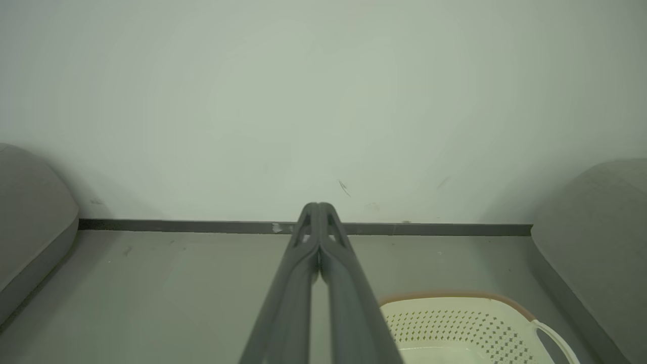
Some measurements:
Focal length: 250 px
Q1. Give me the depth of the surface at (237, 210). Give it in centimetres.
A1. I'd estimate 68.5 cm.

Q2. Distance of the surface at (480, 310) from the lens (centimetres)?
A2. It's about 41.5 cm away.

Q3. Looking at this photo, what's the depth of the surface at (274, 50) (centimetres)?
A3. I'd say 46.3 cm.

